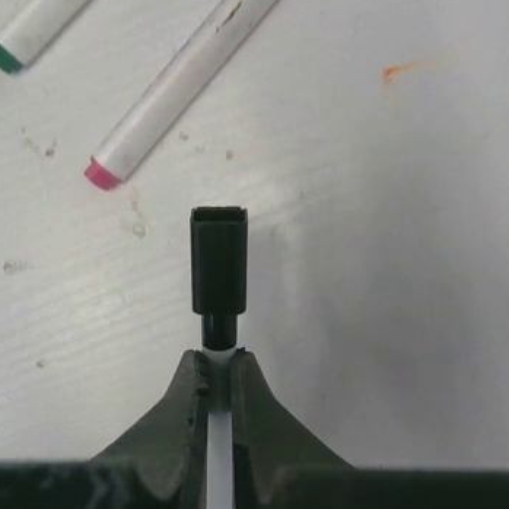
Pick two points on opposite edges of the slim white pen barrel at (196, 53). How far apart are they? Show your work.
Physical span: about 1.2 cm
Edges: (185, 43), (216, 70)
Apparent span = sqrt((216 - 185)^2 + (70 - 43)^2) = 41 px
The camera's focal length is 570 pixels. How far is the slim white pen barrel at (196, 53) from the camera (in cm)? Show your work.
Depth = focal length * physical span / apparent span = 570 * 1.2 / 41 = 16.7 cm
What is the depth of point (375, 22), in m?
0.176
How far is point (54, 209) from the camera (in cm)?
19.7
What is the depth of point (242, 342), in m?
0.191
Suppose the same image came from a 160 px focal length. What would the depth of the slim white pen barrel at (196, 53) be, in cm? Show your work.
Depth = focal length * physical span / apparent span = 160 * 1.2 / 41 = 4.7 cm
